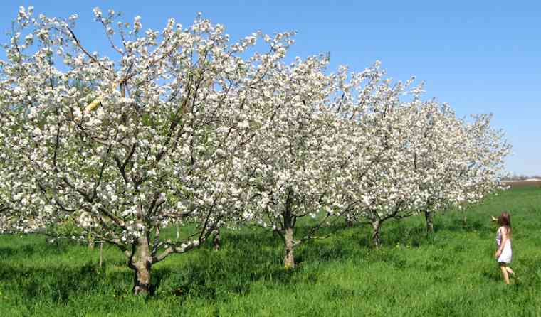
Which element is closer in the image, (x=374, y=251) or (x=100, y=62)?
(x=100, y=62)

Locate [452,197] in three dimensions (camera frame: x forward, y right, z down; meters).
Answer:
(21.09, 8.06, 1.72)

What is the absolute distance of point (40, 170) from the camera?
9375 mm

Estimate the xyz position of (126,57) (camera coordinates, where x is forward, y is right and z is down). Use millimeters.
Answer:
(9945, -3013, -2105)

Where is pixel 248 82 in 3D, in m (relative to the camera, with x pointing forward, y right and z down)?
(10.99, -0.52, -1.75)

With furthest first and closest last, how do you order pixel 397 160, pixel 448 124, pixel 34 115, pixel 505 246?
pixel 448 124
pixel 397 160
pixel 505 246
pixel 34 115

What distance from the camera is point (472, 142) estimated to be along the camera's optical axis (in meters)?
29.2

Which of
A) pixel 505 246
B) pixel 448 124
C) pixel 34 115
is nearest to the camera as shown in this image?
pixel 34 115

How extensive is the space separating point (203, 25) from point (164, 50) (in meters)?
1.03

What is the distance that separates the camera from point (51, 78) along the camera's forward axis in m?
9.55

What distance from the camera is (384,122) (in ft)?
56.9

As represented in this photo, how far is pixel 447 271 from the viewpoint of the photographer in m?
14.1

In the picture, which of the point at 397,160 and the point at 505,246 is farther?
the point at 397,160

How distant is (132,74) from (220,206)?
11.2 ft

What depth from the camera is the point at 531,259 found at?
15672mm

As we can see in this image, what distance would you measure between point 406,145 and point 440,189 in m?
2.79

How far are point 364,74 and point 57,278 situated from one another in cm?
1214

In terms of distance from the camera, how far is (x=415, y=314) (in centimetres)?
970

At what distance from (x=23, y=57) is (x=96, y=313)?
5.42 metres

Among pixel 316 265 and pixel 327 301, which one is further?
pixel 316 265

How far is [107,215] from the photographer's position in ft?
33.4

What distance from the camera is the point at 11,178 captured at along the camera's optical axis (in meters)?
10.1

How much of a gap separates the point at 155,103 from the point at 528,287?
990cm
